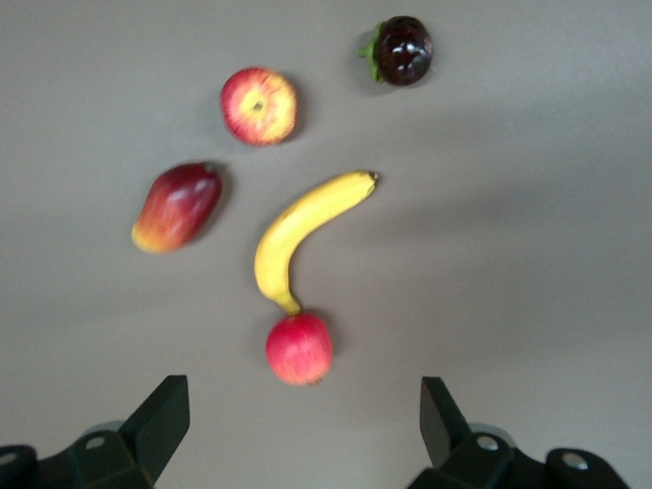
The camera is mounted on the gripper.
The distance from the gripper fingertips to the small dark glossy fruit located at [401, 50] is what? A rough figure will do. about 13 inches
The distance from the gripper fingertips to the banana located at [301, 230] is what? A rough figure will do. about 11 inches
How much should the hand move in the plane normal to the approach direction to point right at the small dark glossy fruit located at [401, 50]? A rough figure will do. right by 3 inches / up by 9 inches
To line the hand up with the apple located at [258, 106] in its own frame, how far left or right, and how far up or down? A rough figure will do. left by 2 inches / up by 7 inches
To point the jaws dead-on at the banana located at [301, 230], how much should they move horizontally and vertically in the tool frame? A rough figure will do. left by 1 inch / up by 2 inches
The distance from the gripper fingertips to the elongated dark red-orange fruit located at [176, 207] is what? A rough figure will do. about 12 inches
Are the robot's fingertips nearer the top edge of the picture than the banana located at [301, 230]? no
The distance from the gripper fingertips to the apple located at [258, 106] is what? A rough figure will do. about 11 inches
